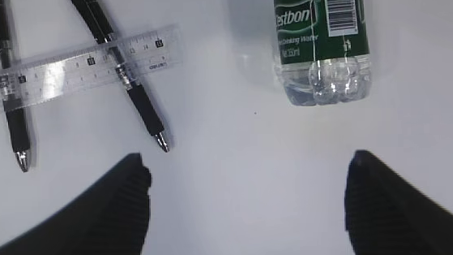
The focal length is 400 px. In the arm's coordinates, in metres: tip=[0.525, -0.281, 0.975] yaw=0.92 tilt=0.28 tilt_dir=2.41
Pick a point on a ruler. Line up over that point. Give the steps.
Ruler: pixel (38, 82)
Where the gripper would land: (235, 77)
Error right in the picture ≈ -0.141 m
Error up in the picture ≈ -0.002 m
Picture right, in the arm's axes = (cos(yaw), sin(yaw)) = (cos(0.92), sin(0.92)) = (0.606, 0.796)
Picture up, in the arm's axes = (-sin(yaw), cos(yaw)) = (-0.796, 0.606)
Move = error right · picture right + error up · picture up = -0.141 · (0.606, 0.796) + (-0.002) · (-0.796, 0.606) = (-0.084, -0.113) m
New position = tip + move = (0.525, -0.281) + (-0.084, -0.113) = (0.441, -0.394) m
Distance to move = √((-0.084)² + (-0.113)²) = 0.141 m
Lined up before the move (within 0.02 m)? 0.141 ≥ 0.02, so no
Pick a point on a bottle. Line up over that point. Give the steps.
Bottle: pixel (324, 66)
Where the gripper would land: (235, 77)
Error right in the picture ≈ 0.055 m
Error up in the picture ≈ 0.015 m
Picture right, in the arm's axes = (cos(yaw), sin(yaw)) = (cos(0.92), sin(0.92)) = (0.606, 0.796)
Picture up, in the arm's axes = (-sin(yaw), cos(yaw)) = (-0.796, 0.606)
Move = error right · picture right + error up · picture up = 0.055 · (0.606, 0.796) + 0.015 · (-0.796, 0.606) = (0.021, 0.053) m
New position = tip + move = (0.525, -0.281) + (0.021, 0.053) = (0.546, -0.228) m
Distance to move = √(0.021² + 0.053²) = 0.057 m
Lined up before the move (within 0.02 m)? 0.057 ≥ 0.02, so no
